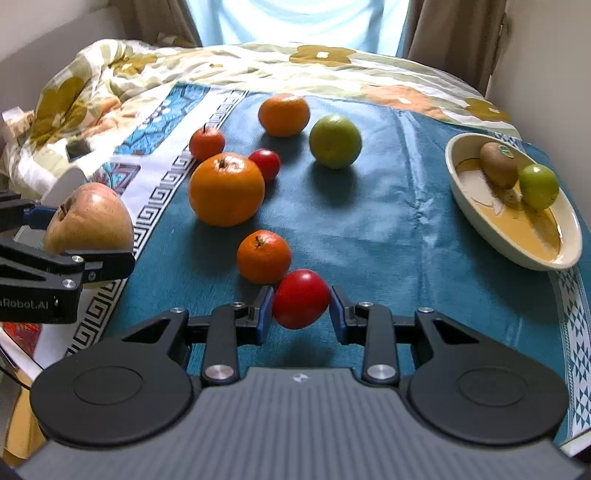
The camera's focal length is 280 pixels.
If image x increased to the left instead, would the x of the green apple at 335,140 minus the x of the large russet apple at 93,219 be negative or positive?
Answer:
negative
Reading across the image the way English is read, which one comes later, the large russet apple at 93,219 or the small red tomato at 302,297?
Answer:
the small red tomato
With pixel rows counted downward from the top edge, which has the larger row number, the large russet apple at 93,219 or the green apple at 335,140?
Answer:
the large russet apple
